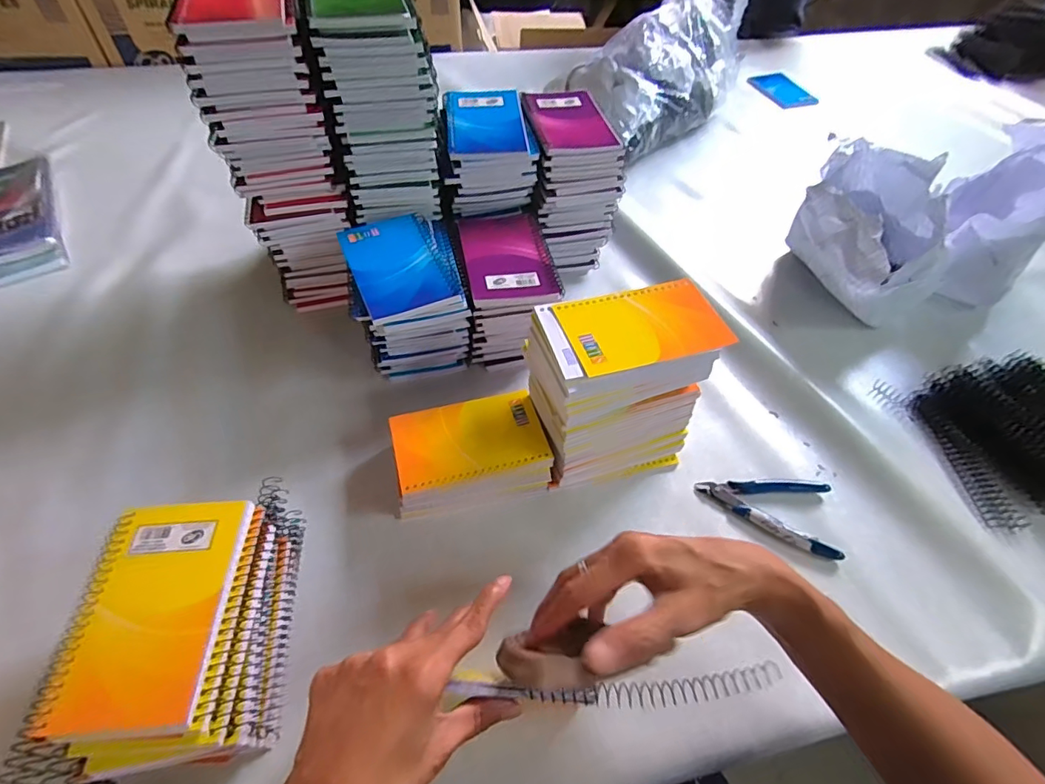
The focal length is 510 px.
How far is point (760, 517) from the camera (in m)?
0.449
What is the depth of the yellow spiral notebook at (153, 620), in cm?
31.0
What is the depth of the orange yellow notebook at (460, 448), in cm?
44.6
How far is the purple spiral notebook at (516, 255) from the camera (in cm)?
51.3
